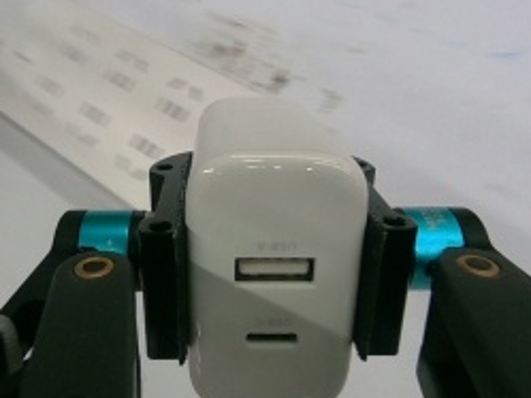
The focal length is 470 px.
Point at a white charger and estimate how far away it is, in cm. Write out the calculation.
Position in the image: (276, 209)
Edges: (190, 254), (359, 254)
Size in the image = 359 - 190 = 169 px
Actual size ≈ 2.9 cm
Distance = focal length · actual size / size in the image = 470 · 2.9 / 169 = 8.1 cm
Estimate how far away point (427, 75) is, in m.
0.25
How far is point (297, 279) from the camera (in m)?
0.08
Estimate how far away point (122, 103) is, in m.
0.27
